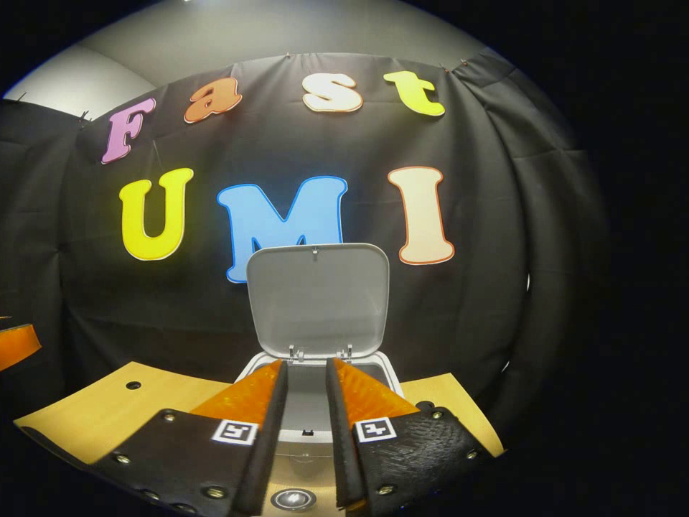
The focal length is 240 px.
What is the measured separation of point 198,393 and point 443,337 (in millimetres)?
720

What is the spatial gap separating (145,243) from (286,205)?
0.431 m

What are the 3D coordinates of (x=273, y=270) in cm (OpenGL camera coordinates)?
(-8.9, -1.7, -28.4)

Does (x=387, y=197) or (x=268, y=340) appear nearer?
(x=268, y=340)

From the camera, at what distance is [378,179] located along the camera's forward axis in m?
0.579

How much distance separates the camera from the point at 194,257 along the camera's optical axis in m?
0.525

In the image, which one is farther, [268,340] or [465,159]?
[465,159]

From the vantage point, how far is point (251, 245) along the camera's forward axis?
1.805ft

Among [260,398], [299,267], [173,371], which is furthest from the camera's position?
[173,371]

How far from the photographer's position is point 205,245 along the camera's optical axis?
532mm

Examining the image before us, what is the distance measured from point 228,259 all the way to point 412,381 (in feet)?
2.283

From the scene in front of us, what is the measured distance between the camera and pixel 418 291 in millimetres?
606

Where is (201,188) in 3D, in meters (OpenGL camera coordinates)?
(-0.379, 0.222, -0.512)

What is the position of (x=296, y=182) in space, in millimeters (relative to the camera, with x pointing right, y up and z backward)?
(-117, 223, -558)

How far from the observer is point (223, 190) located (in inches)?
20.85

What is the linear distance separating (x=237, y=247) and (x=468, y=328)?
0.737 meters

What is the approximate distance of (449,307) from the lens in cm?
62.0

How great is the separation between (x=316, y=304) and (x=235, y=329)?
15.74 inches

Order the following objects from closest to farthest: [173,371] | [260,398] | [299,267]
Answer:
[260,398] → [299,267] → [173,371]

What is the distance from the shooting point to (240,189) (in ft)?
1.764

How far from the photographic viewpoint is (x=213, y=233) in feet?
1.752

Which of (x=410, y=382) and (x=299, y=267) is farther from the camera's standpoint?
(x=410, y=382)

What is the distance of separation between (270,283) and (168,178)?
532mm
